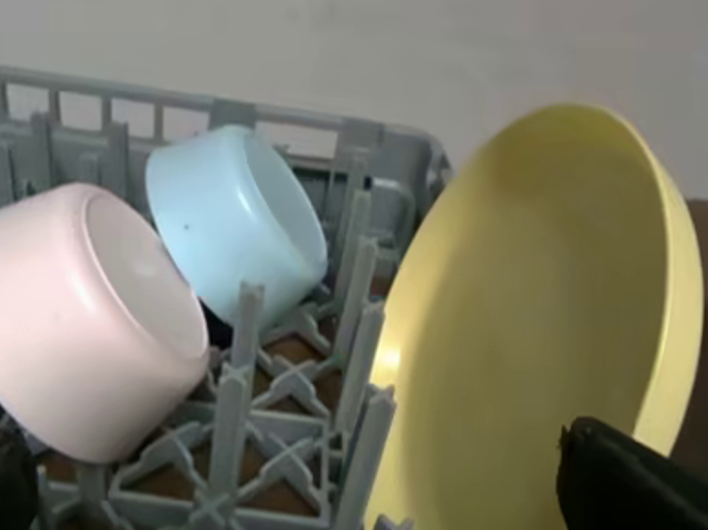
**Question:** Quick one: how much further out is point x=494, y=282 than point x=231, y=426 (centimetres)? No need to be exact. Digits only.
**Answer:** 4

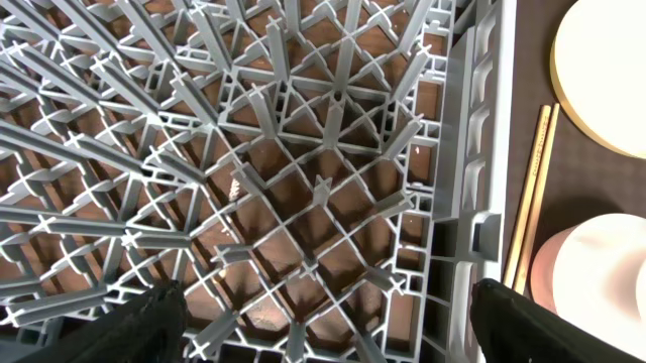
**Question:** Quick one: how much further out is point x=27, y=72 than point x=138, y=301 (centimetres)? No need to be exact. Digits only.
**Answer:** 21

